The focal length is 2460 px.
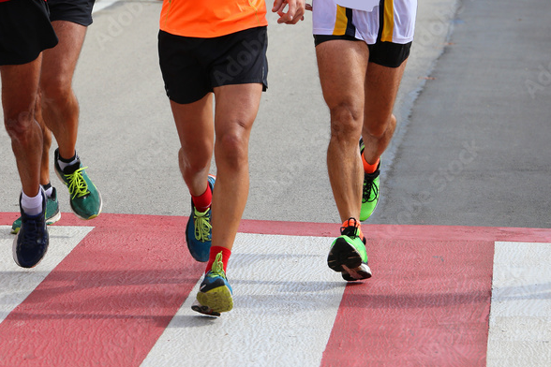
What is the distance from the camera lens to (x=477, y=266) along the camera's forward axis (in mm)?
12716

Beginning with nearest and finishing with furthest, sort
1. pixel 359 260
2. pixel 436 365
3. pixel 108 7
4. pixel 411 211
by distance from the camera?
1. pixel 436 365
2. pixel 359 260
3. pixel 411 211
4. pixel 108 7

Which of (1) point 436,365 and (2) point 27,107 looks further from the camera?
(2) point 27,107

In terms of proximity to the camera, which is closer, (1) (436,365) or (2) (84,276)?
(1) (436,365)

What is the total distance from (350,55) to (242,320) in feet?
5.83

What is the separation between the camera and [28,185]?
1253 centimetres

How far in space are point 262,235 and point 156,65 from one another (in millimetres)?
10703

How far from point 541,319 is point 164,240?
132 inches

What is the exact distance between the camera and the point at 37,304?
1164 cm

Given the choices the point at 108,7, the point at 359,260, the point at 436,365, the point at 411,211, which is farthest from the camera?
the point at 108,7

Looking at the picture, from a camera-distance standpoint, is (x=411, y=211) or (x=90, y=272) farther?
(x=411, y=211)

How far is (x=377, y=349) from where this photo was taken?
10.3 m

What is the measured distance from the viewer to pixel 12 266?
12.9 m

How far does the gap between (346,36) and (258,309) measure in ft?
5.49

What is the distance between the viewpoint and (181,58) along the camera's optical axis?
11.5 meters

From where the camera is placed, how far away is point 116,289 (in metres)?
12.1

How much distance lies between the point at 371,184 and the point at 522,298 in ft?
8.38

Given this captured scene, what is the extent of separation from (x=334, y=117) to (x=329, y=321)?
1.59 meters

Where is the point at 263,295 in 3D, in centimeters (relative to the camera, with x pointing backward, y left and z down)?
(-1185, 6, 54)

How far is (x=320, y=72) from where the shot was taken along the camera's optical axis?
488 inches

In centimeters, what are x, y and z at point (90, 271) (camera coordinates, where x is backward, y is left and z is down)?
(-1267, 95, 46)

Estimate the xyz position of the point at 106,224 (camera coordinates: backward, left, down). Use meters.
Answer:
(-14.46, 0.99, 0.24)

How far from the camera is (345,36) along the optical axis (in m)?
12.4
